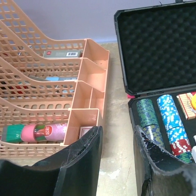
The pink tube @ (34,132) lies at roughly 43.2 centimetres from the camera.
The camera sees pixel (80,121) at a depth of 43.5 centimetres.
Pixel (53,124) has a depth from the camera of 43.3 centimetres.
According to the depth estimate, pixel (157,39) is 43.0 centimetres from the camera.
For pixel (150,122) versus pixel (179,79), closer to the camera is pixel (150,122).
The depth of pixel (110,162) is 40.1 centimetres.
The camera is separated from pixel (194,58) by 42.4 centimetres.
